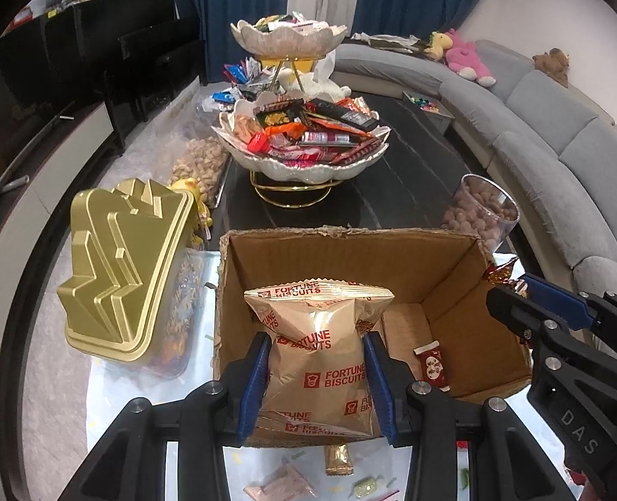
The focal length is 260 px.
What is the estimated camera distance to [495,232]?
27.7 cm

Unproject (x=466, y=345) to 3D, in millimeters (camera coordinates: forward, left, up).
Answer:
(232, -170, -99)

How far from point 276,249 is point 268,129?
23.6cm

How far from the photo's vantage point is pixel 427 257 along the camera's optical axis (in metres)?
0.238

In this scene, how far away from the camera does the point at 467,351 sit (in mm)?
229

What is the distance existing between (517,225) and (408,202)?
0.973 meters

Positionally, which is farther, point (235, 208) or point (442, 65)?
point (442, 65)

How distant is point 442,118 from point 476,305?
5.066 feet

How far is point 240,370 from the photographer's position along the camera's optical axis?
82mm

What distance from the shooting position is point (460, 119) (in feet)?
4.036

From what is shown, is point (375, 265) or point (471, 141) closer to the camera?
point (375, 265)

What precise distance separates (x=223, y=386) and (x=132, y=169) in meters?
1.509

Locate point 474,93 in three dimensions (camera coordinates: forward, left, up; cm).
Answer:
(116.6, -99.5, 99.2)

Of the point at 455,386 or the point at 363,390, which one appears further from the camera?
the point at 455,386

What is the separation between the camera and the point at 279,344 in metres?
0.097

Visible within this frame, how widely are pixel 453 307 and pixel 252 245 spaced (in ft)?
0.741

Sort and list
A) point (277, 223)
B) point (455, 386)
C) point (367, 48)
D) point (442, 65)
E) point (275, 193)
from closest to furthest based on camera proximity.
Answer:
point (455, 386) → point (277, 223) → point (275, 193) → point (367, 48) → point (442, 65)

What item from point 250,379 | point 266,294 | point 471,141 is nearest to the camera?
point 250,379

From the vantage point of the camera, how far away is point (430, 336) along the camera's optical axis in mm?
301

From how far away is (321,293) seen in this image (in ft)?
0.360

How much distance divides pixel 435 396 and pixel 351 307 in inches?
1.89

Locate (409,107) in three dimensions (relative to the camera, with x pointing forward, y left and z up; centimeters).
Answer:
(79.2, -35.3, 51.9)

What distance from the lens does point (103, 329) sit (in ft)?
0.552
